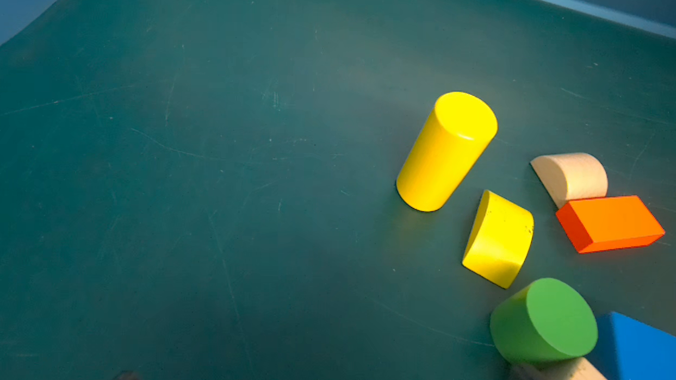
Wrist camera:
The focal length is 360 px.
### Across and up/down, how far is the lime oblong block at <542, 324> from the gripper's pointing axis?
right: 8.7 cm, down: 2.9 cm

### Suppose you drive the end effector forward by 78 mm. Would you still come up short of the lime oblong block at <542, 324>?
no

